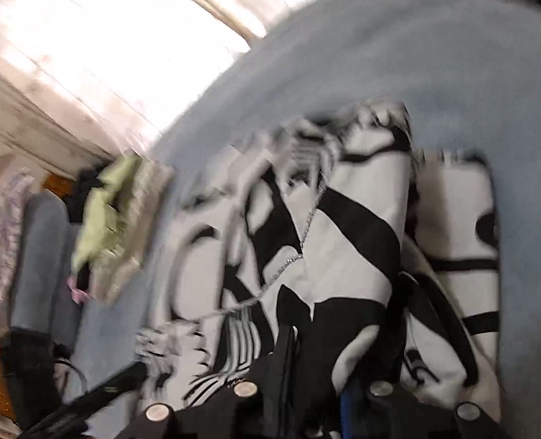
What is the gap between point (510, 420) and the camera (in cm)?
6.8

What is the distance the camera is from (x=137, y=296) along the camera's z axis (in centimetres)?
49.3

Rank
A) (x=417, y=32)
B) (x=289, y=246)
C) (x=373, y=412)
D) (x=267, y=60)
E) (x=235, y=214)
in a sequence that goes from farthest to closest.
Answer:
1. (x=267, y=60)
2. (x=417, y=32)
3. (x=235, y=214)
4. (x=289, y=246)
5. (x=373, y=412)

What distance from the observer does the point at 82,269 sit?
0.584 meters

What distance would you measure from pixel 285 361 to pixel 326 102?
0.319 m

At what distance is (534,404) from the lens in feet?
0.209

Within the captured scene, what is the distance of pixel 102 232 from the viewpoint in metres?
0.523

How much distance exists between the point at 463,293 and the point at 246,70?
2.630 feet

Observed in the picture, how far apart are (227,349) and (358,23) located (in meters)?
0.540

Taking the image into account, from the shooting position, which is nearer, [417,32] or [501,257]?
[501,257]

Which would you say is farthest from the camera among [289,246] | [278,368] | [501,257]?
[289,246]

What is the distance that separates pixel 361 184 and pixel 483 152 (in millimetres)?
109

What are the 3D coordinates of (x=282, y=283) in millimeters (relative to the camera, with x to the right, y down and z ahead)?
(6, 36, 158)

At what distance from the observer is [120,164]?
0.663m

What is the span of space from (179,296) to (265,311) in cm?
9.6

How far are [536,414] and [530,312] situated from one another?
0.050 metres

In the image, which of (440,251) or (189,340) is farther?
(189,340)

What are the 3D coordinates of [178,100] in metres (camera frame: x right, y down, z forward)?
(-0.452, -0.574, 1.258)

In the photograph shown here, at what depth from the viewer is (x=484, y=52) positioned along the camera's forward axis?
0.191m

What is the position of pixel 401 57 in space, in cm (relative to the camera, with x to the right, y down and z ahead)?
(14.2, -19.9, 27.8)

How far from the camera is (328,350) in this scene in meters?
0.087

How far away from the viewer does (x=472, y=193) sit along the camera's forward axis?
0.134 meters

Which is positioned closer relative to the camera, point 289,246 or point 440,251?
point 440,251
